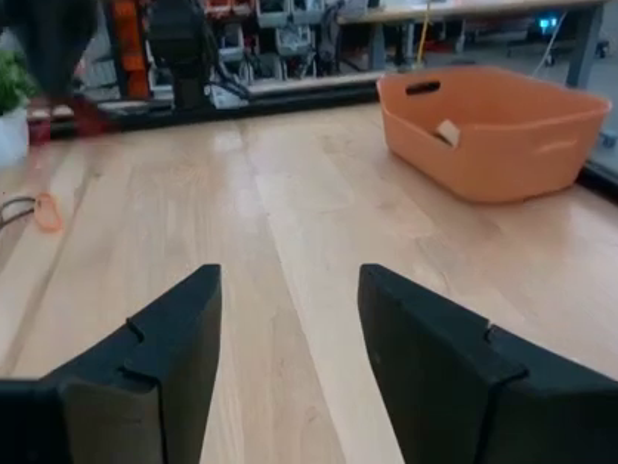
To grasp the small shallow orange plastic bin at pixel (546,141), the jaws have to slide right.
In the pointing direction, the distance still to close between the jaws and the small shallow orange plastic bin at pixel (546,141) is 295 mm.
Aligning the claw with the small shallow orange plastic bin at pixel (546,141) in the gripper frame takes 243 mm to the right and 37 mm down.
